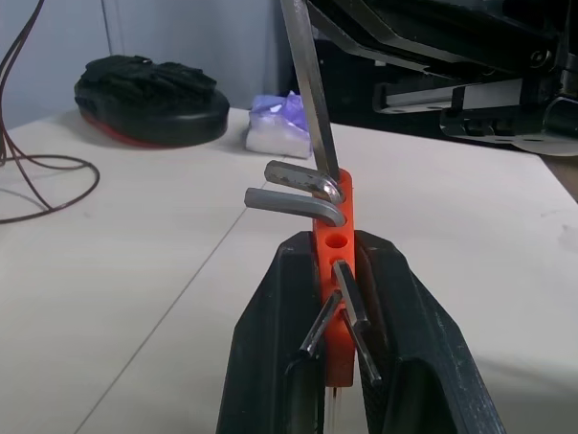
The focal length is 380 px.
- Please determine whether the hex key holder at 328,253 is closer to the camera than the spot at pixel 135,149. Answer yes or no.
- Yes
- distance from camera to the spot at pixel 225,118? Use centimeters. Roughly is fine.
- Approximately 58 cm
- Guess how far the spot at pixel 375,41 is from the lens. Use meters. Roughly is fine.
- Approximately 0.09 m
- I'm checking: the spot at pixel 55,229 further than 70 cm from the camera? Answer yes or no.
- No
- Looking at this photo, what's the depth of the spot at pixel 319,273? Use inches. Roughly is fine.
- Approximately 3 in
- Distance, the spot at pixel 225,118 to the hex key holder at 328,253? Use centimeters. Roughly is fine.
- Approximately 54 cm
